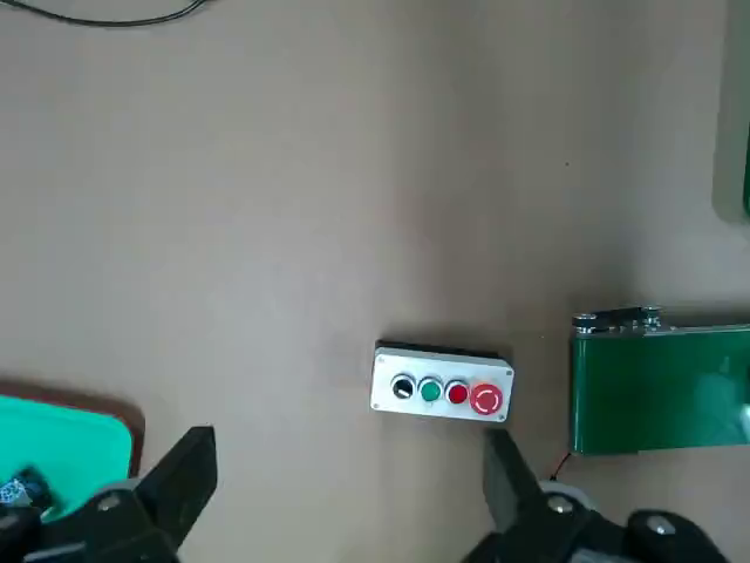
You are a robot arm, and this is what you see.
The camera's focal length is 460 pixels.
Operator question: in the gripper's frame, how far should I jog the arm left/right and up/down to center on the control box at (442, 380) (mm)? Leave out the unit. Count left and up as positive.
[-81, -111]
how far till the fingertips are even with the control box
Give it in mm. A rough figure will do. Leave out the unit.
387
